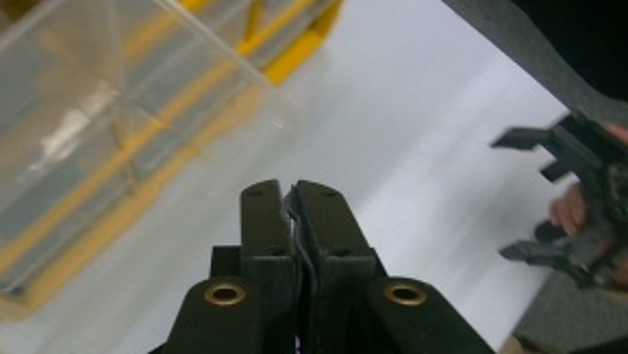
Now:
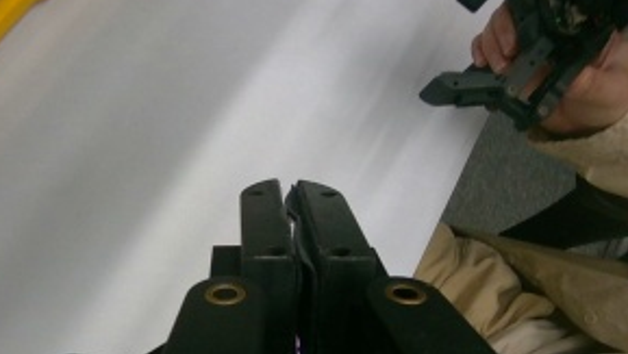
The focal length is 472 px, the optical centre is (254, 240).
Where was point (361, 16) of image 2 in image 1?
[460, 164]
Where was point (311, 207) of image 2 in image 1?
on the gripper
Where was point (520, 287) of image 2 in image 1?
out of view
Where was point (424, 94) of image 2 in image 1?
[502, 252]
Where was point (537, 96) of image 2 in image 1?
[596, 266]
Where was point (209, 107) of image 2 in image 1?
hidden
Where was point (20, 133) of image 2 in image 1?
[194, 228]
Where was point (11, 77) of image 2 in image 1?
[194, 187]
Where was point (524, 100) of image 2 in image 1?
[584, 268]
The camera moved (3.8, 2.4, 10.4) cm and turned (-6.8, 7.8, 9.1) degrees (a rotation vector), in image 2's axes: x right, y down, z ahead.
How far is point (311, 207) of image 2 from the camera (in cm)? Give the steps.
In image 1: it moves with the camera, so can't triangulate
Depth by eye ≈ 10.5 cm
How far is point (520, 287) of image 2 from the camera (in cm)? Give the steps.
In image 1: out of view, so can't triangulate
Depth by eye ≈ 55.6 cm
